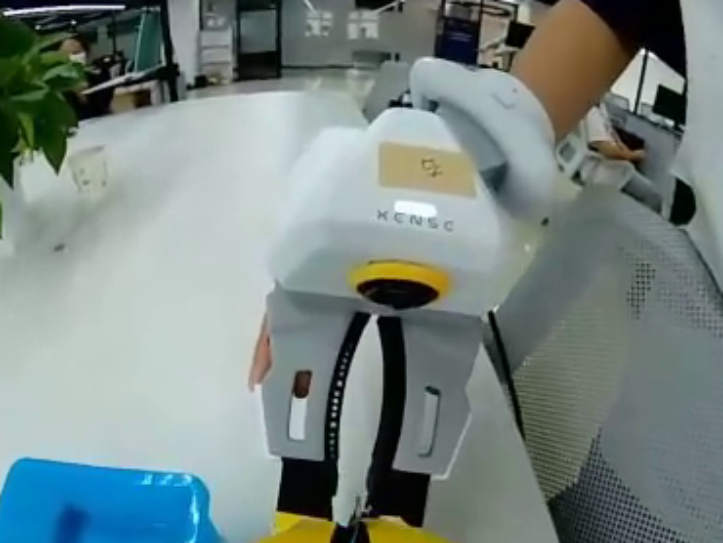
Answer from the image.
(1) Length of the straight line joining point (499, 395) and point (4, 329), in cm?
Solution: roughly 47.6 cm
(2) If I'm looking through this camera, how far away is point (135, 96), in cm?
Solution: roughly 240.9 cm
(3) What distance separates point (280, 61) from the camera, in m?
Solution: roughly 5.324 m
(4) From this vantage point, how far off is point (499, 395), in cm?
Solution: roughly 28.1 cm
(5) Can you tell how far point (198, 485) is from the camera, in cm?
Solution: roughly 15.9 cm
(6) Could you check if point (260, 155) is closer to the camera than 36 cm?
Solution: no
